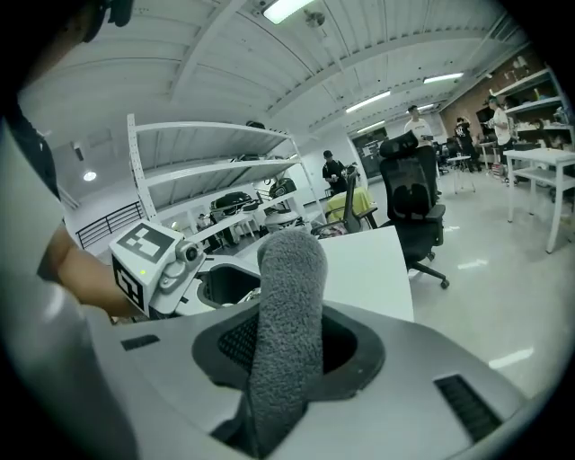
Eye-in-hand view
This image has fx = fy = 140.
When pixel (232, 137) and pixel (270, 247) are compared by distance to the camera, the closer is pixel (270, 247).
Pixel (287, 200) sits 2.44m from the camera.
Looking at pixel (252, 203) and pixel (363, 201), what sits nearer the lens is pixel (252, 203).
